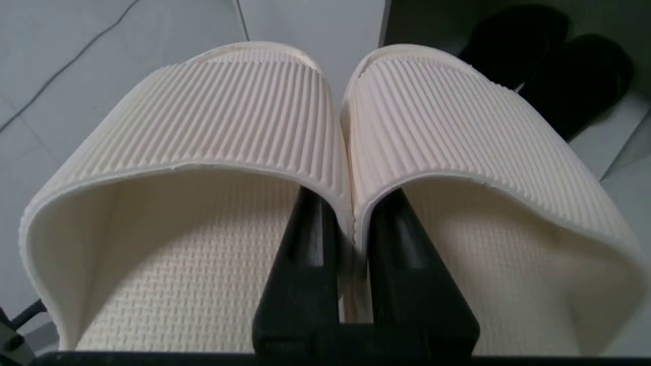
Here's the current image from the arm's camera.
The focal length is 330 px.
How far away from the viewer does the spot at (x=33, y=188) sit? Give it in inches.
around 31.8 inches
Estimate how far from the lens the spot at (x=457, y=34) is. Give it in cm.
around 46.5 centimeters
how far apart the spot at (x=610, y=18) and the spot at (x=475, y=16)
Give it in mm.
around 144 millimeters
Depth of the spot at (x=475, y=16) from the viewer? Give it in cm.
around 44.1 centimeters
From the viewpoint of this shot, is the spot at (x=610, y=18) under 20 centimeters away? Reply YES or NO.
NO
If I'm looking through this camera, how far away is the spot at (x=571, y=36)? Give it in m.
around 0.392 meters
